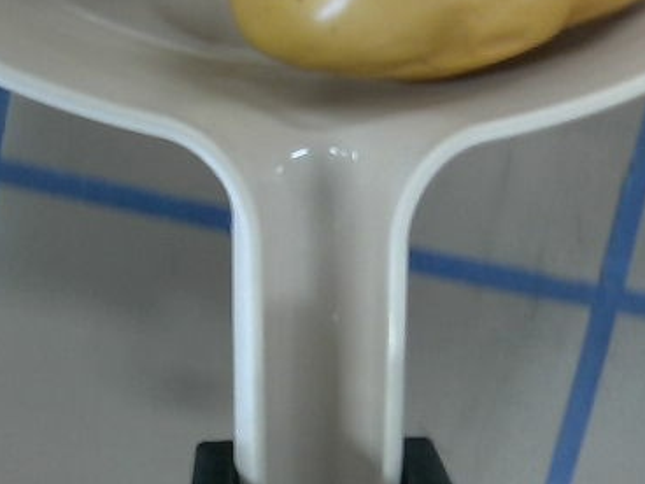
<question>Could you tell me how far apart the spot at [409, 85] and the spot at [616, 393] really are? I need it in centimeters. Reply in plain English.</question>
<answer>A string stretched from the spot at [409, 85] to the spot at [616, 393] would measure 19.9 centimeters.</answer>
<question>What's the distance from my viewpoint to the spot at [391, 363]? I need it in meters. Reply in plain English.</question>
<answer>The spot at [391, 363] lies at roughly 0.145 meters from the camera.</answer>
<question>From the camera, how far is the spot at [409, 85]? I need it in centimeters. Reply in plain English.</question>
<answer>The spot at [409, 85] appears at a camera distance of 17.4 centimeters.</answer>
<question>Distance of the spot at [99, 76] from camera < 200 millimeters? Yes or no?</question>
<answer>Yes.</answer>
